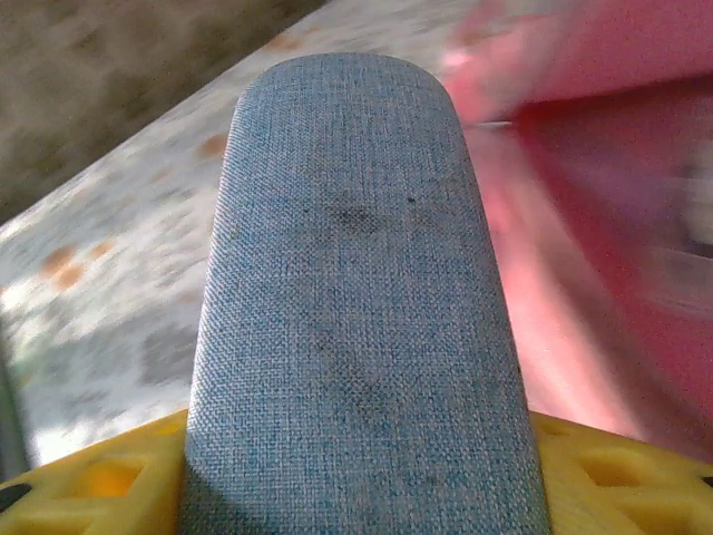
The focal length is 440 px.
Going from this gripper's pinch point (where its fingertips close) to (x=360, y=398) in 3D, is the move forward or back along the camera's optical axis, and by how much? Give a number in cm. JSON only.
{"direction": "back", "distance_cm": 2.6}

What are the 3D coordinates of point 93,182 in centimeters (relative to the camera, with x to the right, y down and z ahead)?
(-32.5, -10.3, 52.5)

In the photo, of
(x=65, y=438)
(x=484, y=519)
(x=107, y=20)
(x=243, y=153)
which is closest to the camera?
(x=484, y=519)

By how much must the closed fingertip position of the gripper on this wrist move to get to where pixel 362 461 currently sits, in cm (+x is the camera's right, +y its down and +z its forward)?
(-0.1, -0.7, -3.0)

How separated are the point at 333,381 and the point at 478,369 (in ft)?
0.08

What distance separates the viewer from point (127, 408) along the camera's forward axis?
31.2cm

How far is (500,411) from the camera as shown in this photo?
2.71 inches

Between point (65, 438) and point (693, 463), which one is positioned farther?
point (65, 438)

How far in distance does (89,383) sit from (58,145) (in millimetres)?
402

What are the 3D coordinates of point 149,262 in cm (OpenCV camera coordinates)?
(-19.6, -0.4, 40.3)

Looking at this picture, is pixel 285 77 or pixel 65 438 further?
pixel 65 438

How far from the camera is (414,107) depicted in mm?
102

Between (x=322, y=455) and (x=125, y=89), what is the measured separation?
67.9 centimetres

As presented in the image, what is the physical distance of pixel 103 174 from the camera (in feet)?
1.74

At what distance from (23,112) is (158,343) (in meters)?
0.42

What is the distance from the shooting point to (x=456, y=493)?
62 mm

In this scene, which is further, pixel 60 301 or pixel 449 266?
pixel 60 301

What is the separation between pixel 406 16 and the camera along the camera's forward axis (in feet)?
1.81

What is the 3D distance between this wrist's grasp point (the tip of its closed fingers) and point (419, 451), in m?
0.03

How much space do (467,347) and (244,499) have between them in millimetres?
41

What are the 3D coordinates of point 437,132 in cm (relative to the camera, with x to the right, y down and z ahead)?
(1.8, -3.1, 9.9)

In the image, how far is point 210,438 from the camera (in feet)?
0.22

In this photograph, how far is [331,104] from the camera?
0.324ft

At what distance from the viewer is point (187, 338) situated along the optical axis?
0.34m

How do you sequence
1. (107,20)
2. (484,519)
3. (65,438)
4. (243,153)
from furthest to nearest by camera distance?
(107,20) > (65,438) > (243,153) > (484,519)

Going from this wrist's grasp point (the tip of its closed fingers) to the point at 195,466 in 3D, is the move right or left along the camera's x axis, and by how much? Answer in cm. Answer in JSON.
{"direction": "left", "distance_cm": 2.6}

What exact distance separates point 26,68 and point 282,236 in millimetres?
632
